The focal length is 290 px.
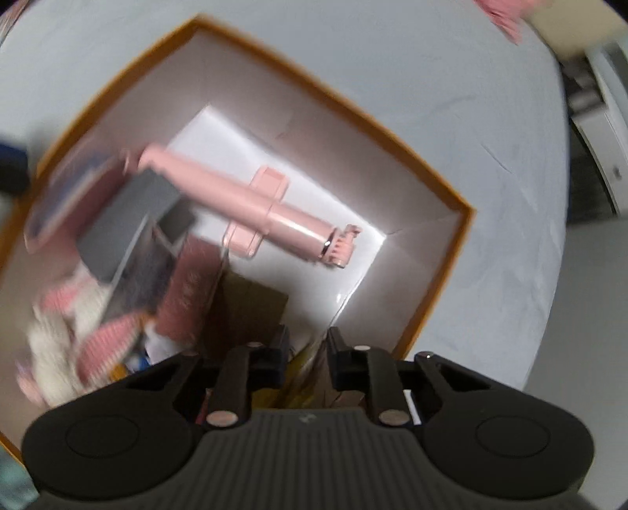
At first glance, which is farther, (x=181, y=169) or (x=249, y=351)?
(x=181, y=169)

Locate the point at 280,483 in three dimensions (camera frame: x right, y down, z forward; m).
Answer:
(-0.005, 0.037, 0.040)

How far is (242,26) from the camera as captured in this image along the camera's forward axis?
263mm

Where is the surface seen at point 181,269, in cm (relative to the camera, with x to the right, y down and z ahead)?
(-6.7, 0.2, 14.6)

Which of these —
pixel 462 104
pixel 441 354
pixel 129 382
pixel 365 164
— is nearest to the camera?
pixel 129 382

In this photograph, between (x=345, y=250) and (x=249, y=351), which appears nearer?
(x=249, y=351)

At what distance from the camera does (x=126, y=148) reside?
17.5cm

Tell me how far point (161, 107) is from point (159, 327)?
0.158 meters

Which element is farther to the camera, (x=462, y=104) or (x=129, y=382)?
(x=462, y=104)

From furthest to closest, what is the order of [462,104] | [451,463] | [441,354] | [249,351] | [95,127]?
[462,104]
[441,354]
[95,127]
[249,351]
[451,463]

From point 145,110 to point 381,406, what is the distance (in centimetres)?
21.7

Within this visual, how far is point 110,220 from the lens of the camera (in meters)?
0.150

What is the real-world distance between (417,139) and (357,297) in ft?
0.679

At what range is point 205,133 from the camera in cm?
24.0

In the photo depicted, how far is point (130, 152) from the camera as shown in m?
0.184

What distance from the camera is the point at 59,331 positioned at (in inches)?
5.76

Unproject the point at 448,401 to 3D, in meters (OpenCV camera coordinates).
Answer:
(0.034, 0.033, 0.061)

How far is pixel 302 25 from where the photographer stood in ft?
0.931

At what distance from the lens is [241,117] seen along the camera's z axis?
220 mm

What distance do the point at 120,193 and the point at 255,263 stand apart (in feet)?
0.416

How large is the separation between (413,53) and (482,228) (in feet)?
0.890

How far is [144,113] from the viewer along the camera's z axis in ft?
0.540

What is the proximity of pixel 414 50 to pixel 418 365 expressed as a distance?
44.2 centimetres
